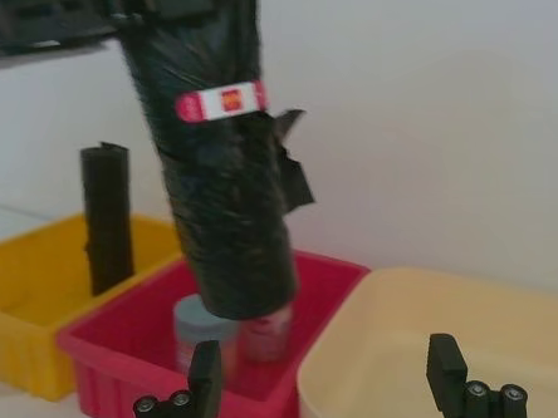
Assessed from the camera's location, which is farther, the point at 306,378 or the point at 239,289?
the point at 306,378

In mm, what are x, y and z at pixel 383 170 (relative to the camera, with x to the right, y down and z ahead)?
(111, -41, 522)

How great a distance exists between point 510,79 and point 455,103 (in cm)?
5.2

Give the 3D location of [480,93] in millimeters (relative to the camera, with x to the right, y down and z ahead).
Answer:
(190, -109, 461)

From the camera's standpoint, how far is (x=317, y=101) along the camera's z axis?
53.0 cm

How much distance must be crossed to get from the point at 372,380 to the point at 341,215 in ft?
0.64

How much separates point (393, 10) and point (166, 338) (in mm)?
376

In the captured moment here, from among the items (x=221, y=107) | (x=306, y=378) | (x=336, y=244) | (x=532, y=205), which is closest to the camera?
(x=221, y=107)

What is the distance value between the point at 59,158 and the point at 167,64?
22.90 inches

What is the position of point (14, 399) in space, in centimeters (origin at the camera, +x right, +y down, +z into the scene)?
(-20.7, 15.0, 38.6)

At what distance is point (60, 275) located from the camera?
547 mm

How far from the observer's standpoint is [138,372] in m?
0.33

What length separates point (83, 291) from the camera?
54.6 centimetres

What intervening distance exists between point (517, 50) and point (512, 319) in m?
0.25

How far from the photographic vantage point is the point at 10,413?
375 mm

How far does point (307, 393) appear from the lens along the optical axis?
34.3 cm

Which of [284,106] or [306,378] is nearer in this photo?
[306,378]

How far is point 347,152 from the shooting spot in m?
0.53

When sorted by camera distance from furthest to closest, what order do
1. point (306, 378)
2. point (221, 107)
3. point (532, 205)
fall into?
point (532, 205)
point (306, 378)
point (221, 107)

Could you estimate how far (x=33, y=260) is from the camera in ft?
1.71

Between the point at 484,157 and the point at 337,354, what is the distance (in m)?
0.24

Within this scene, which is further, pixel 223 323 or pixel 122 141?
pixel 122 141

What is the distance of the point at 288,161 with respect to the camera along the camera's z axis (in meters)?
0.23
